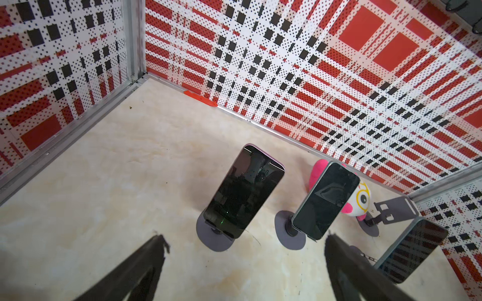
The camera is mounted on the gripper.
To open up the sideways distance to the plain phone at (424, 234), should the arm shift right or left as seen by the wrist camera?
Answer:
left
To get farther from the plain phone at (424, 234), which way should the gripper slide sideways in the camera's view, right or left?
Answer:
left
